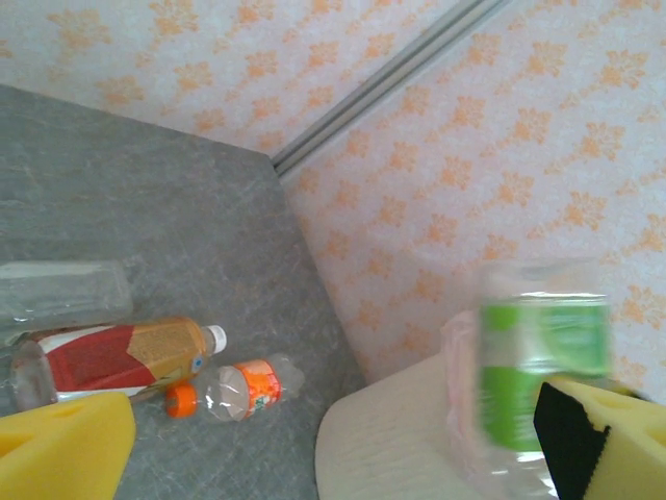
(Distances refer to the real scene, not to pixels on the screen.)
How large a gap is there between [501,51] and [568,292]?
1.738 feet

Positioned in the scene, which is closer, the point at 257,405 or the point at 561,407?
the point at 561,407

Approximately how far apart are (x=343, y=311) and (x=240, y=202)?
269mm

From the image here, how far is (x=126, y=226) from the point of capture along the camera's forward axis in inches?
18.42

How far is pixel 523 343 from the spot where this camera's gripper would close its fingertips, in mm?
148

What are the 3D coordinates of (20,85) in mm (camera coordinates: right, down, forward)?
(-339, -182, 447)

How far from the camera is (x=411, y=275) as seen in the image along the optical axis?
0.691 m

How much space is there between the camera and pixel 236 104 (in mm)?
623

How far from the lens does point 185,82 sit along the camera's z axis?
1.782 feet

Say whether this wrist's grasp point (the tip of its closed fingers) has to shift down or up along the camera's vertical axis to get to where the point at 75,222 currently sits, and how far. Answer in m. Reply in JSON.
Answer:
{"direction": "up", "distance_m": 0.064}

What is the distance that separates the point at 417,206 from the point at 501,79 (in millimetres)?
226

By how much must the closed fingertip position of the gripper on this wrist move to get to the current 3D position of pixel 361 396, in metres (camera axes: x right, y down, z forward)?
(0.044, 0.159, 0.452)

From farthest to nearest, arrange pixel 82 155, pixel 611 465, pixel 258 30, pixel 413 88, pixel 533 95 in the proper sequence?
pixel 413 88, pixel 533 95, pixel 258 30, pixel 82 155, pixel 611 465

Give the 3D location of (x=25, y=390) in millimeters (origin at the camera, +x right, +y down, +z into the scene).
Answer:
(-237, 109, 318)

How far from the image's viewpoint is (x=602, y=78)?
0.540 meters

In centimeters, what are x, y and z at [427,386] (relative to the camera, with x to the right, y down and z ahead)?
(11.1, 15.2, 45.7)

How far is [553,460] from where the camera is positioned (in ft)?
0.286

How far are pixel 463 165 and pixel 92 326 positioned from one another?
0.547m

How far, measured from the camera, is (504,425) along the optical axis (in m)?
0.205

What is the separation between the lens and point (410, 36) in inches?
25.41

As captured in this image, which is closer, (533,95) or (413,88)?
(533,95)

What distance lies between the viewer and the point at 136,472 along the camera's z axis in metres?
0.357

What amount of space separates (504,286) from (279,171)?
0.639 metres

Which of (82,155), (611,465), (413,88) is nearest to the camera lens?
(611,465)

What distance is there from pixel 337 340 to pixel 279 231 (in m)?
0.207

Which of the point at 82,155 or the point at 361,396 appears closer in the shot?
the point at 82,155

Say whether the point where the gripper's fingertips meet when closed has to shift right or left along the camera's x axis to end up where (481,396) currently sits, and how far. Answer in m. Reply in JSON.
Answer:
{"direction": "right", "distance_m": 0.081}
